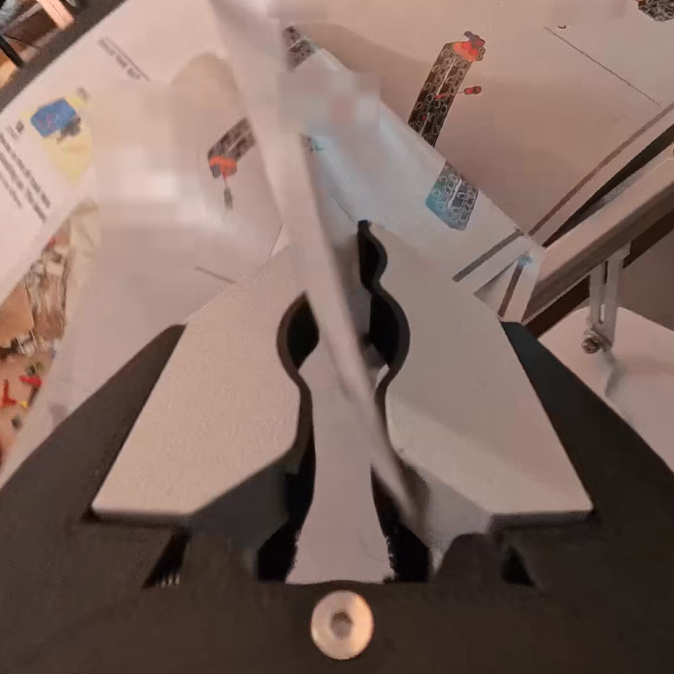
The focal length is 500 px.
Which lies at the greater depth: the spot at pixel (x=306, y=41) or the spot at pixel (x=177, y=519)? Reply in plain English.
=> The spot at pixel (x=306, y=41), by depth.
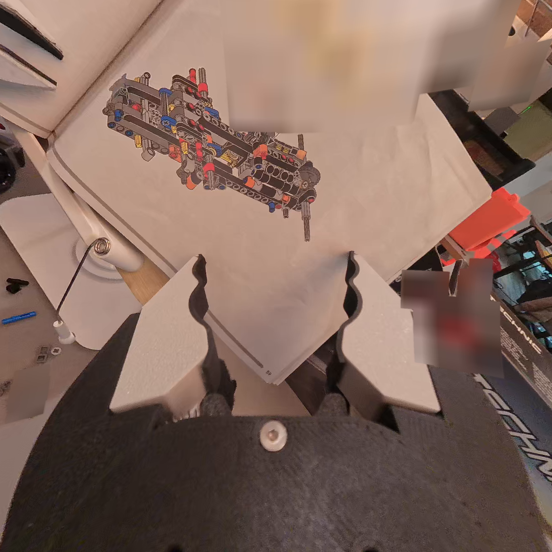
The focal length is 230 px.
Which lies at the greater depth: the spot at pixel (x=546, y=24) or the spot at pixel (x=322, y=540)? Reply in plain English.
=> The spot at pixel (x=546, y=24), by depth.
